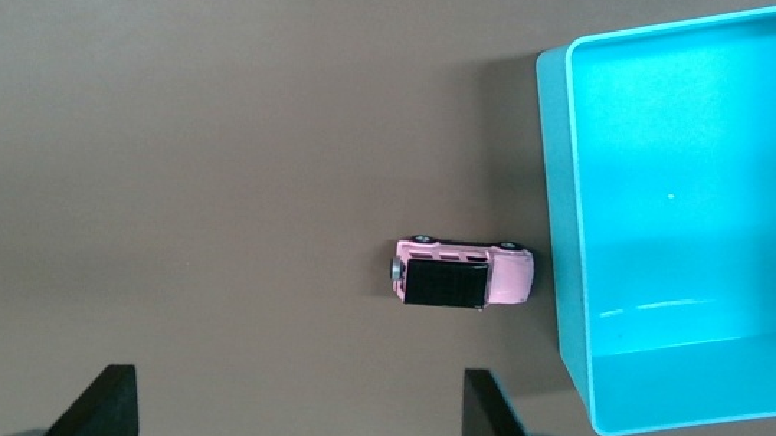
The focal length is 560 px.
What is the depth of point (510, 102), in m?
0.50
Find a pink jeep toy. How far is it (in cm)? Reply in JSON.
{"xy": [435, 274], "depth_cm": 48.2}
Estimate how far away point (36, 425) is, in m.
0.58
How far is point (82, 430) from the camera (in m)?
0.12
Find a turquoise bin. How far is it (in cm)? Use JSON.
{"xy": [673, 117], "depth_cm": 49.5}
